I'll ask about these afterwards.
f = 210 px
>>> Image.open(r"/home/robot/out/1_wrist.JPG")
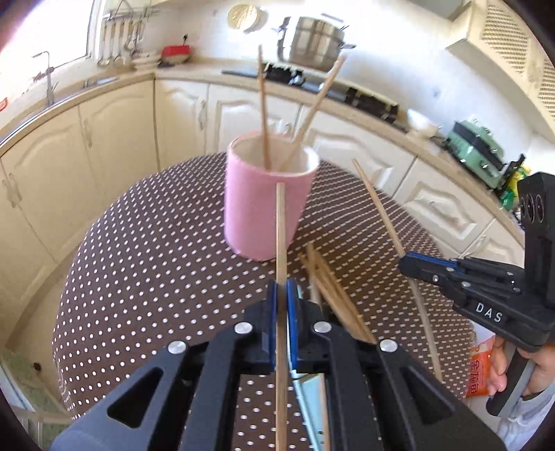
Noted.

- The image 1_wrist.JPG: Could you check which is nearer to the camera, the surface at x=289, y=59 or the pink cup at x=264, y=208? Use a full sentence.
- Comparing the surface at x=289, y=59 with the pink cup at x=264, y=208, the nearer to the camera is the pink cup at x=264, y=208.
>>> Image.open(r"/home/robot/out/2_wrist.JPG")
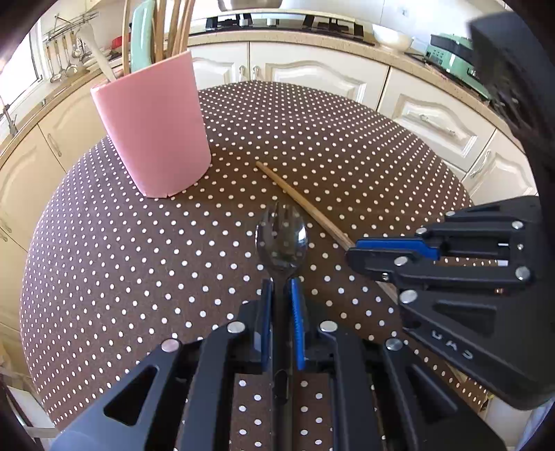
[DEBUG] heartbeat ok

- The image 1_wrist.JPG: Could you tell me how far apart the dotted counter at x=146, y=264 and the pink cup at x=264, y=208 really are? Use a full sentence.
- The pink cup at x=264, y=208 lies at a distance from the dotted counter at x=146, y=264 of about 13.9 cm.
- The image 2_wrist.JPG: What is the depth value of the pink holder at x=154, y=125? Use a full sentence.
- Measured from the camera, the pink holder at x=154, y=125 is 10.7 cm away.
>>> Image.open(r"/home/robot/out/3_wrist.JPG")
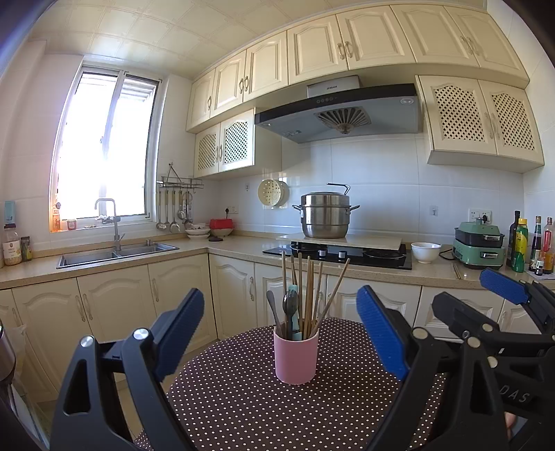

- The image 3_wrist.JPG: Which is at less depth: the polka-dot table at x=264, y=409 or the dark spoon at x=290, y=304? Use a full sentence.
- Of the polka-dot table at x=264, y=409 and the dark spoon at x=290, y=304, the camera is closer to the polka-dot table.
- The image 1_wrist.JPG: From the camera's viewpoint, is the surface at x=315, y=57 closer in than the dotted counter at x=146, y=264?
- No.
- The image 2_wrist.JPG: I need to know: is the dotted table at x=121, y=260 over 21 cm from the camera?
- No.
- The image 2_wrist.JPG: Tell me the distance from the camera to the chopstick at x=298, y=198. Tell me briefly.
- The camera depth at the chopstick at x=298, y=198 is 16.2 cm.
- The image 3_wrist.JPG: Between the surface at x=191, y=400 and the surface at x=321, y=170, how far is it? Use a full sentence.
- A straight line from the surface at x=321, y=170 to the surface at x=191, y=400 would be 147.1 cm long.
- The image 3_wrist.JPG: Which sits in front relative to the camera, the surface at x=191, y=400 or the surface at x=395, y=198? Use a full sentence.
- Between the surface at x=395, y=198 and the surface at x=191, y=400, the nearer to the camera turns out to be the surface at x=191, y=400.
